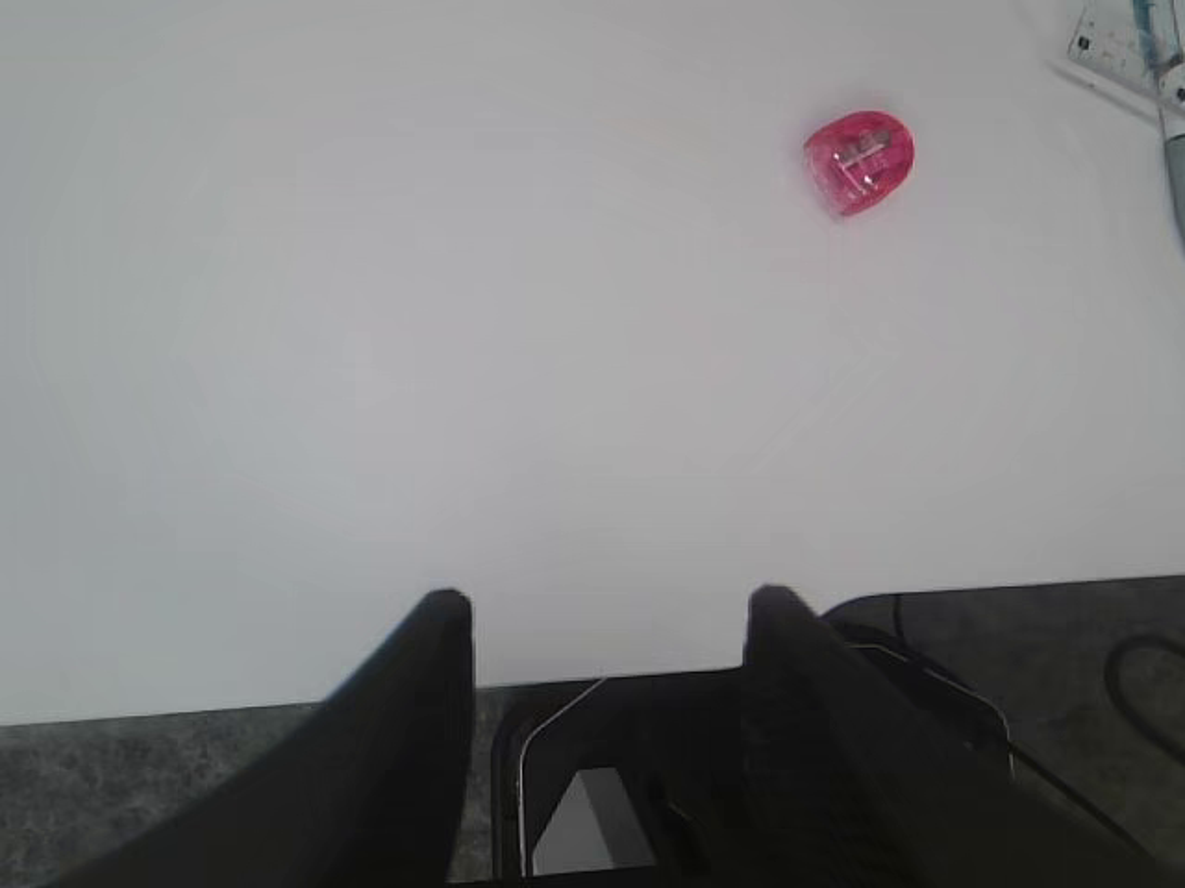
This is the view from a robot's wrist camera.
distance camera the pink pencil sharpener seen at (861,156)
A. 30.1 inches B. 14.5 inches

B.

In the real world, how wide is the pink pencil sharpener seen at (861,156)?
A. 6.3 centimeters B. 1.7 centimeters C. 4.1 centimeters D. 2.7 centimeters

C.

